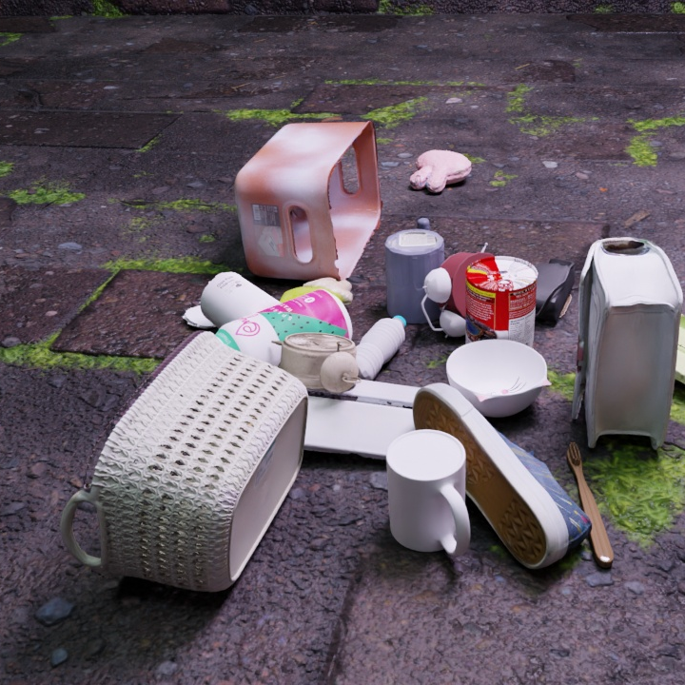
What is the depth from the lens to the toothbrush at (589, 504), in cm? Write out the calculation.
Edge pixels: (573, 441), (606, 568)
Actual span across the view: about 13.0 cm
Apparent span = sqrt((606 - 573)^2 + (568 - 441)^2) = 131 px
Focal length: about 870 px
Distance = focal length * actual span / apparent span = 870 * 13.0 / 131 = 86.3 cm
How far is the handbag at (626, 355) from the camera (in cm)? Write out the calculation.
Edge pixels: (634, 237), (622, 435)
Actual span across the view: about 21.2 cm
Apparent span = sqrt((634 - 622)^2 + (435 - 237)^2) = 198 px
Distance = focal length * actual span / apparent span = 870 * 21.2 / 198 = 93.2 cm
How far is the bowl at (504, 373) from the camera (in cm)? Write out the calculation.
Edge pixels: (448, 380), (549, 381)
Actual span across the view: about 11.7 cm
Apparent span = sqrt((549 - 448)^2 + (381 - 380)^2) = 101 px
Distance = focal length * actual span / apparent span = 870 * 11.7 / 101 = 100.8 cm
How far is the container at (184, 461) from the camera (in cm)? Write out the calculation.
Edge pixels: (248, 356), (117, 576)
Actual span across the view: about 24.3 cm
Apparent span = sqrt((248 - 117)^2 + (576 - 356)^2) = 256 px
Distance = focal length * actual span / apparent span = 870 * 24.3 / 256 = 82.6 cm
